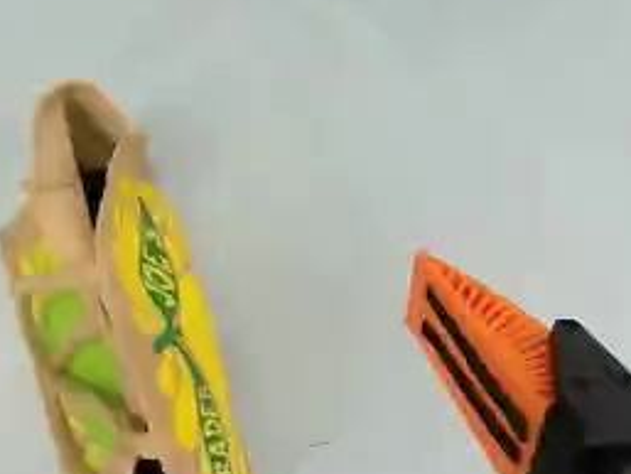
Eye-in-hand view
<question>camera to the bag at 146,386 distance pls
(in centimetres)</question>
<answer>~48.8cm.</answer>
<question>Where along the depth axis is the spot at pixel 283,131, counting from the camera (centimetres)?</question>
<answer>~83.3cm.</answer>
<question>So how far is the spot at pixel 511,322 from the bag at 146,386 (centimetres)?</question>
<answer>~38.8cm.</answer>
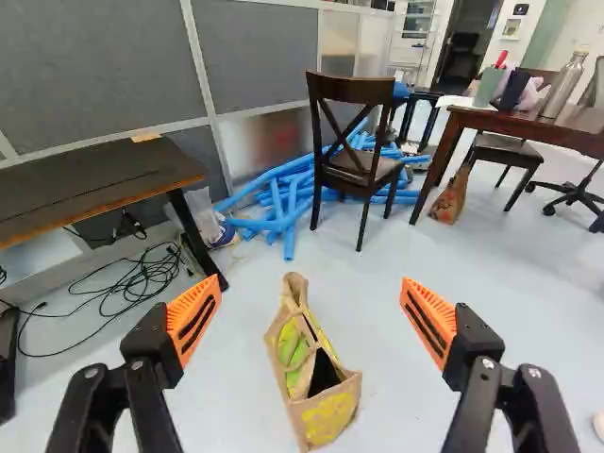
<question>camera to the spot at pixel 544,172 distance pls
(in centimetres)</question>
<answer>~236.6cm.</answer>
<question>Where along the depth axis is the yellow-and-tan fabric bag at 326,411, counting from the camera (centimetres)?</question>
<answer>~62.9cm.</answer>
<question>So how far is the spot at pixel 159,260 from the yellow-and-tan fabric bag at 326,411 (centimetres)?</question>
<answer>~124.6cm.</answer>
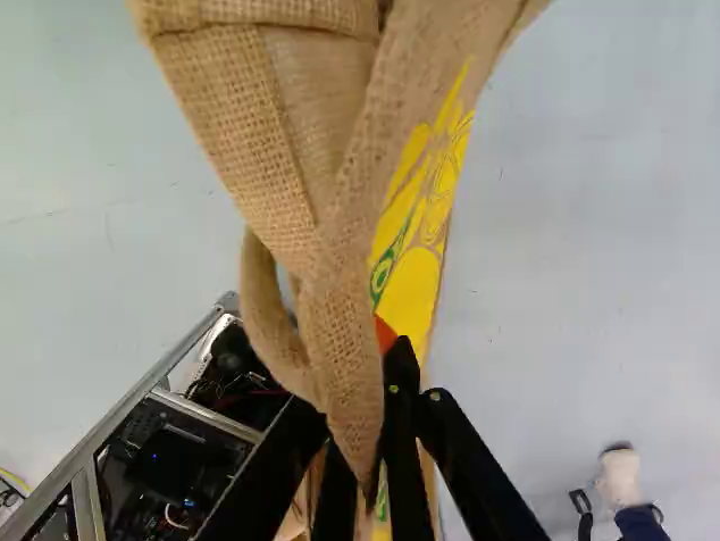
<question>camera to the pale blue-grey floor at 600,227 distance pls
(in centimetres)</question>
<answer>~55.0cm.</answer>
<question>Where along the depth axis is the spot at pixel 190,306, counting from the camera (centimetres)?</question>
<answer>~68.7cm.</answer>
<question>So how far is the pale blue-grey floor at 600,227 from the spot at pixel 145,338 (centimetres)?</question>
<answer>~111.9cm.</answer>
